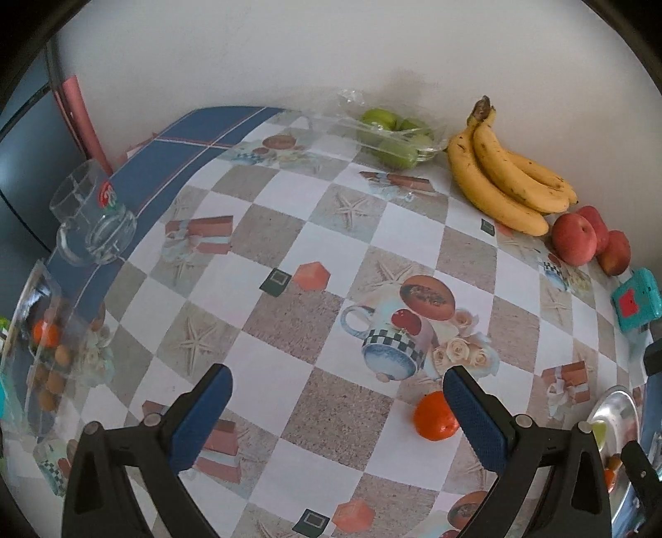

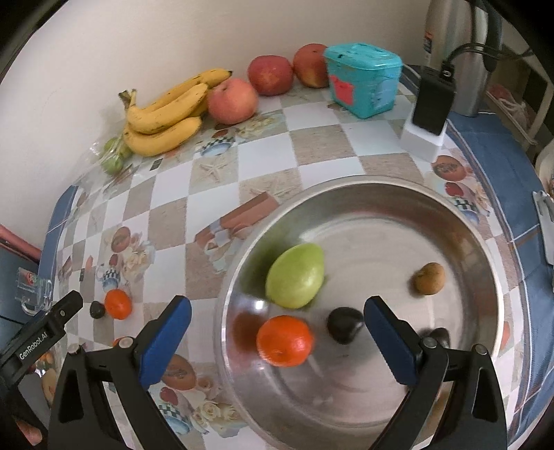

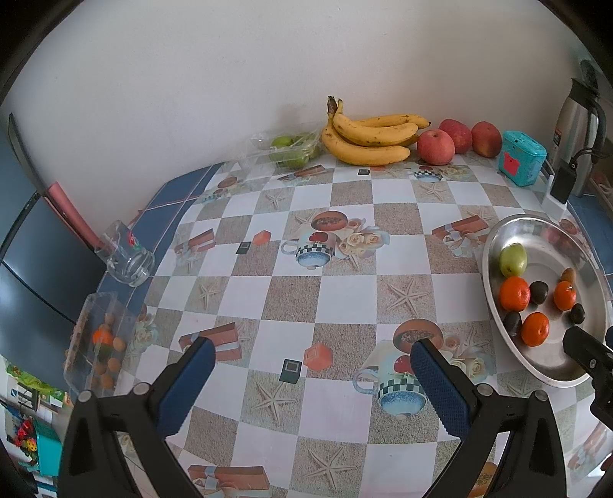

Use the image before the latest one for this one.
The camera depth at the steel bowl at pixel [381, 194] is 16.2cm.
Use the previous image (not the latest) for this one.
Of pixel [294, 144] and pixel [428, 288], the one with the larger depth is pixel [294, 144].
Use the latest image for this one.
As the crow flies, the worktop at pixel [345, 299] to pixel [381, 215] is 14.1cm.
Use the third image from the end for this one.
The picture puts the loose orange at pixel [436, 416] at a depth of 14.7cm.
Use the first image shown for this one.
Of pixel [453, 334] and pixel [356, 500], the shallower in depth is pixel [356, 500].
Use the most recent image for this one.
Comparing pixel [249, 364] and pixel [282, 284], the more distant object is pixel [282, 284].
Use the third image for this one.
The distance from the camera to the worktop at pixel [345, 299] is 26.7cm.
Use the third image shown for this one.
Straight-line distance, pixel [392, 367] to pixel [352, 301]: 8.7cm.
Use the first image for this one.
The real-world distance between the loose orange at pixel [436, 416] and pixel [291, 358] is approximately 11.7cm.
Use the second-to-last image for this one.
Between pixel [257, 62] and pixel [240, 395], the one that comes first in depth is pixel [240, 395].
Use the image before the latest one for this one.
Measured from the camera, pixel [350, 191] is 16.5cm away.
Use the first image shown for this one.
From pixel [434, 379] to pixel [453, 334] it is 4.4cm.
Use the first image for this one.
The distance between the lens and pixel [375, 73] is 29.0cm.
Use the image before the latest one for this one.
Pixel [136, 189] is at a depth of 28.5cm.
